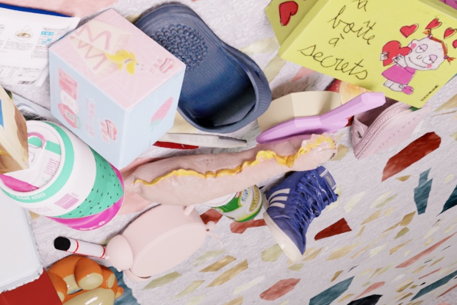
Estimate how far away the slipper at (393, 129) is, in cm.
103.2
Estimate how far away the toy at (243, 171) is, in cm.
84.3
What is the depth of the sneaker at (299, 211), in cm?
104.6
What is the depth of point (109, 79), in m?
0.577
